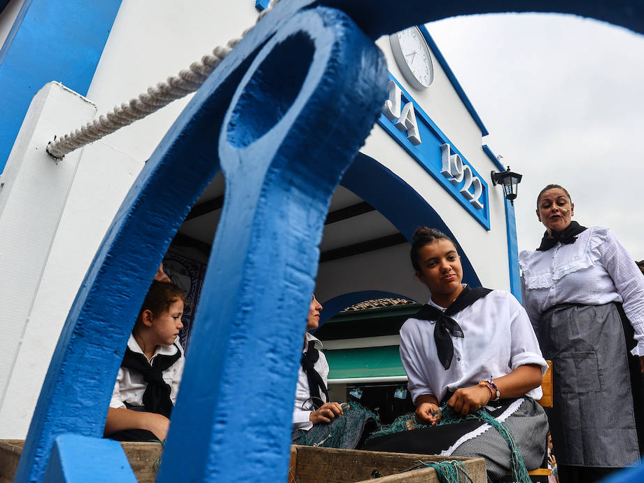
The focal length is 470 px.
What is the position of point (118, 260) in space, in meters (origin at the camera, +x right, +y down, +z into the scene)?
(-0.22, 0.02, 0.54)

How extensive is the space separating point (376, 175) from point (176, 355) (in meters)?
1.65

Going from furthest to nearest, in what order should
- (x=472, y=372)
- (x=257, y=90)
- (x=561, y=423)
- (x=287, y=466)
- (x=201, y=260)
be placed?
(x=201, y=260) → (x=561, y=423) → (x=472, y=372) → (x=257, y=90) → (x=287, y=466)

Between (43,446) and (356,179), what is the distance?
8.72 feet

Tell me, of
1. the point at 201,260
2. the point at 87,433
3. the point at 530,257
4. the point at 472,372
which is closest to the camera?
the point at 87,433

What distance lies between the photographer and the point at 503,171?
14.4ft

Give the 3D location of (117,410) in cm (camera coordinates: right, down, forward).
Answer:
(-58, 49, 139)

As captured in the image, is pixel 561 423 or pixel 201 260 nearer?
pixel 561 423

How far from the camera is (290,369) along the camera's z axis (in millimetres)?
306

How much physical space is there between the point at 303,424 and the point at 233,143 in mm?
1880

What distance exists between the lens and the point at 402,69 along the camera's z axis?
11.0 feet

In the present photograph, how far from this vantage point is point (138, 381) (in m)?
1.60

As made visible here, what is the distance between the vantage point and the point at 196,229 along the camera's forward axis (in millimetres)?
4223

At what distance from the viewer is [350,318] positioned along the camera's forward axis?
7091mm

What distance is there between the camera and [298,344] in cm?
32

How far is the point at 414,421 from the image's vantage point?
1501 mm

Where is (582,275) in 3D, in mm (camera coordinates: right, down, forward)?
(1075, 139, 1835)

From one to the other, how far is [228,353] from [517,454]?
1117mm

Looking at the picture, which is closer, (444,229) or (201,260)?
(444,229)

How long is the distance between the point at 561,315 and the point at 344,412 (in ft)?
3.30

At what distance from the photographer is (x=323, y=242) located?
4.42 metres

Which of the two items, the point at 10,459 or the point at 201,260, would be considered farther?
the point at 201,260

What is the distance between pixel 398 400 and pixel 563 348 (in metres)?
5.98
